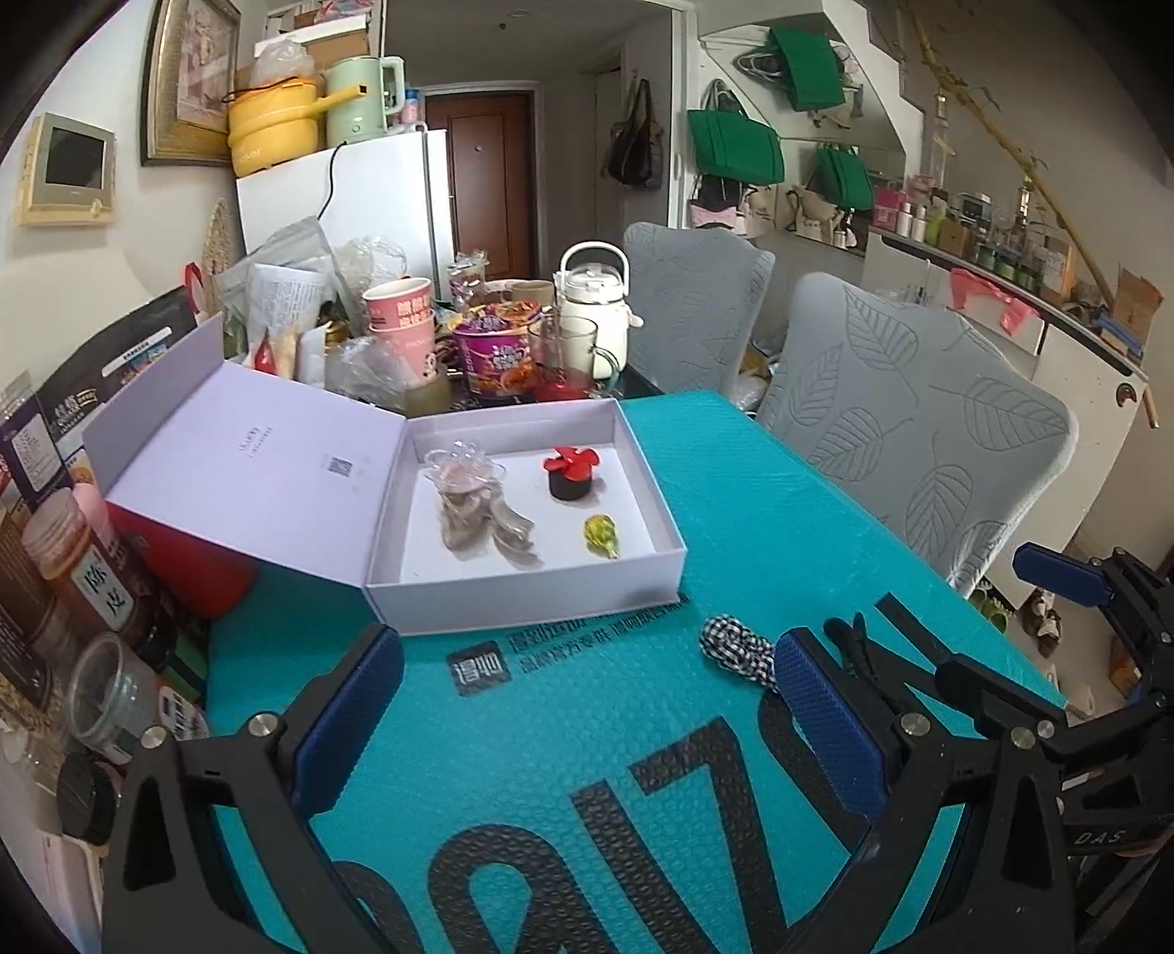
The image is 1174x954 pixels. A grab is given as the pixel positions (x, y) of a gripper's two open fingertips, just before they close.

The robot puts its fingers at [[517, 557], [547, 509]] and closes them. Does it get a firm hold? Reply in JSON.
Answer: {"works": false, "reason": "off_balance"}

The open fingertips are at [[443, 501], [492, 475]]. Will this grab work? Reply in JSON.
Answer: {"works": false, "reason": "too_narrow"}

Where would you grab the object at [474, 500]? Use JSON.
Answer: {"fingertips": [[433, 527], [518, 478]]}

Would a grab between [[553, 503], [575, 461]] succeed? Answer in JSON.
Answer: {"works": true}

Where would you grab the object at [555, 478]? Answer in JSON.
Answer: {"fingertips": [[534, 483], [609, 481]]}

